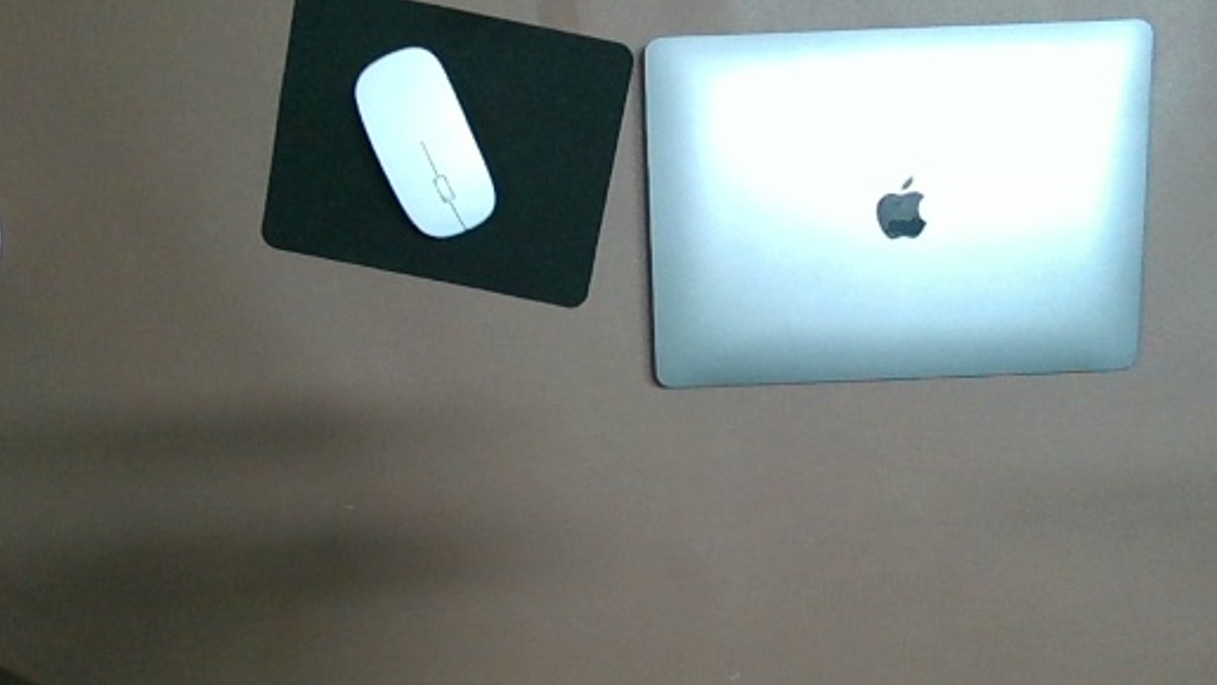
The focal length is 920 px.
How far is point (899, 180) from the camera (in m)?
0.554
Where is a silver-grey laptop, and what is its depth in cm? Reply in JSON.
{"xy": [908, 201], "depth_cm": 55.6}
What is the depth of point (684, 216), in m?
0.559
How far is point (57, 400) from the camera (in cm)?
58.6
